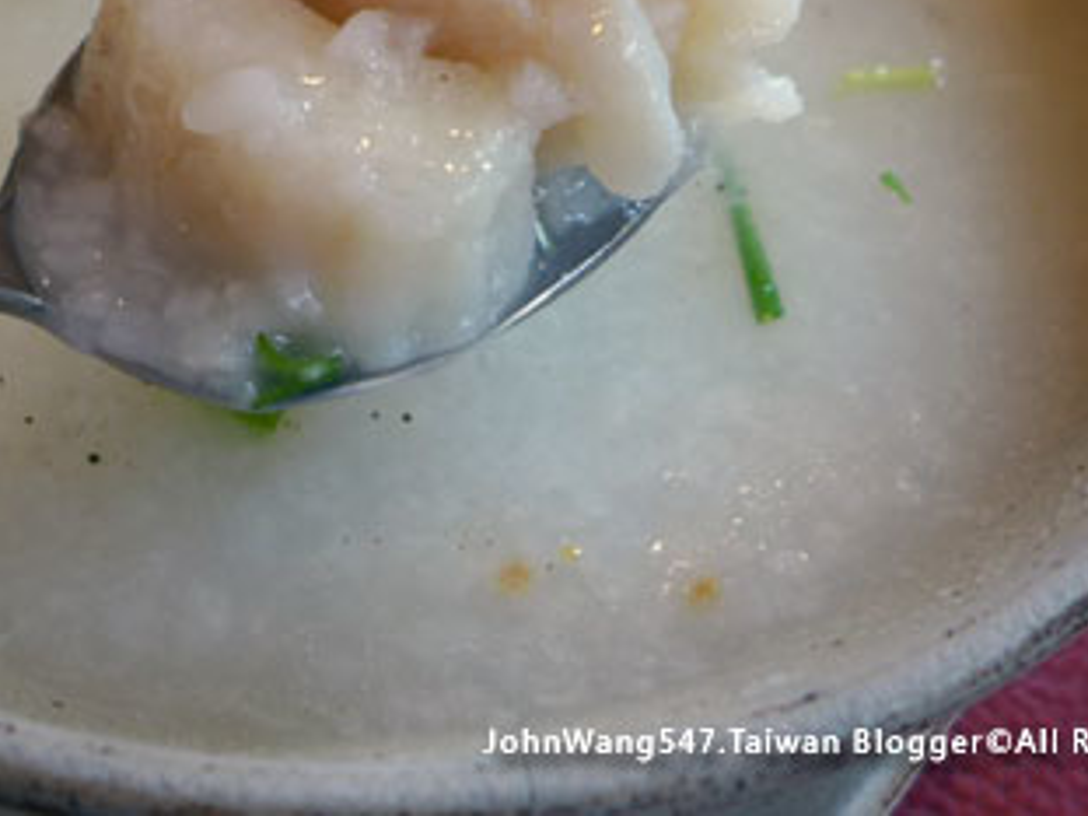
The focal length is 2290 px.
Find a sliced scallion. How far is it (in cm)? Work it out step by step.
Position in the image: (750, 246)
Edge pixels: (725, 162), (774, 320)
Size in pixels = √((774 - 725)² + (320 - 162)²) = 165 px
Physical size ≈ 1.3 cm
Depth = focal length × physical size / size in pixels = 2290 × 1.3 / 165 = 18.0 cm
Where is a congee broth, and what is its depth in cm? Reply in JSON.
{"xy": [495, 457], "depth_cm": 17.2}
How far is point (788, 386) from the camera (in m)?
0.176
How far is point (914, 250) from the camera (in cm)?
18.4
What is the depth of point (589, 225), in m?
0.169
